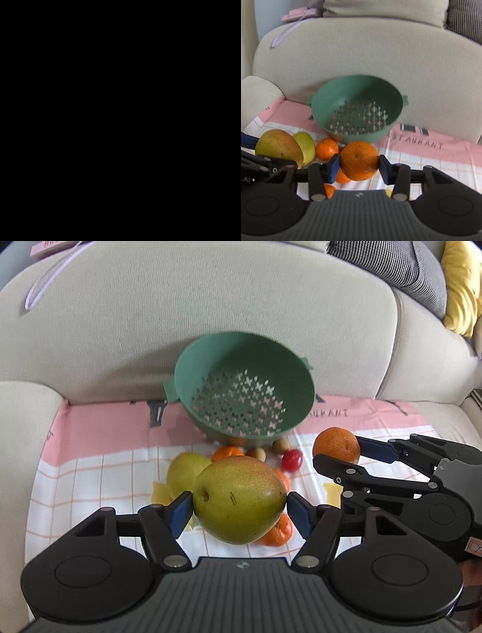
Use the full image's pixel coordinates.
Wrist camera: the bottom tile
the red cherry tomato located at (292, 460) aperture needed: 3.0 centimeters.
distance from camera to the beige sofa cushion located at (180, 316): 30.8 centimeters.
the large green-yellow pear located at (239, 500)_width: 5.5 centimeters.
